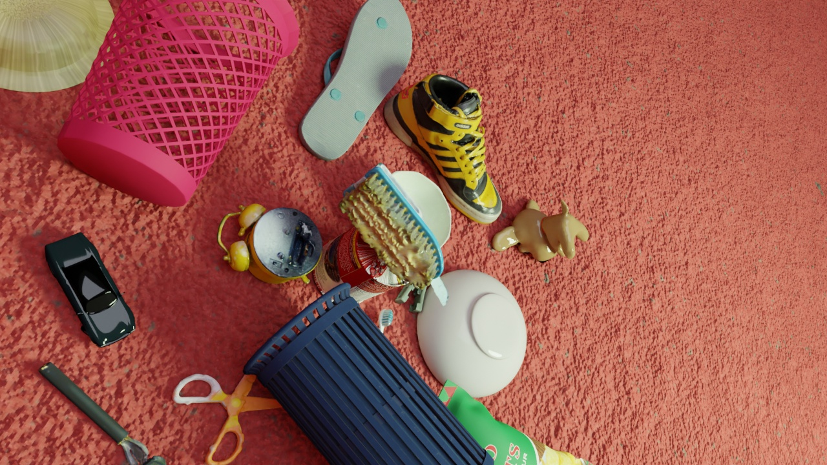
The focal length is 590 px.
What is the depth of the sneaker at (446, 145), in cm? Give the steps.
Edge pixels: (400, 91), (500, 214)
Real size across the view: about 22.6 cm
Apparent size = sqrt((500 - 400)^2 + (214 - 91)^2) = 159 px
Distance = focal length * real size / apparent size = 590 * 22.6 / 159 = 83.9 cm
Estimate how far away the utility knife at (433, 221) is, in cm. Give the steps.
Edge pixels: (381, 163), (401, 302)
Real size across the view: about 17.4 cm
Apparent size = sqrt((401 - 381)^2 + (302 - 163)^2) = 140 px
Distance = focal length * real size / apparent size = 590 * 17.4 / 140 = 73.3 cm
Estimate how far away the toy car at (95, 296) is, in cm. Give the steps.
Edge pixels: (61, 238), (117, 341)
Real size across the view: about 11.2 cm
Apparent size = sqrt((117 - 61)^2 + (341 - 238)^2) = 117 px
Distance = focal length * real size / apparent size = 590 * 11.2 / 117 = 56.5 cm
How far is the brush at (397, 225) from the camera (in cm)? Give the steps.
Edge pixels: (357, 181), (432, 280)
Real size across the view: about 13.3 cm
Apparent size = sqrt((432 - 357)^2 + (280 - 181)^2) = 124 px
Distance = focal length * real size / apparent size = 590 * 13.3 / 124 = 63.3 cm
